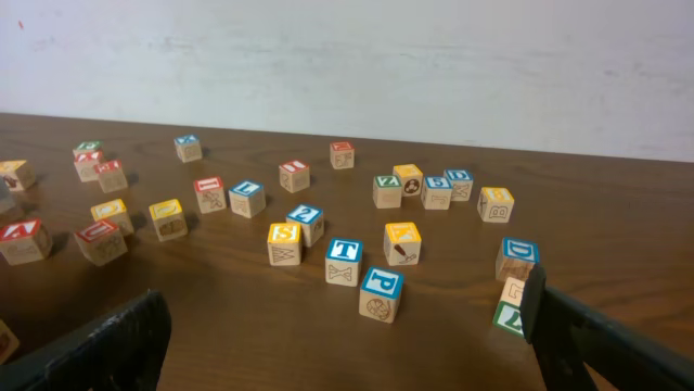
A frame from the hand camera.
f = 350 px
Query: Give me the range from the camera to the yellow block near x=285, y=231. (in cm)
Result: approximately 34.6cm
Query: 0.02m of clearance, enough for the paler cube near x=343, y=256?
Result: no
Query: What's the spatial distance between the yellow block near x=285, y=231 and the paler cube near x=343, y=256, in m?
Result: approximately 0.068m
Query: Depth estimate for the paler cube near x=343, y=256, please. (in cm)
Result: approximately 31.4cm
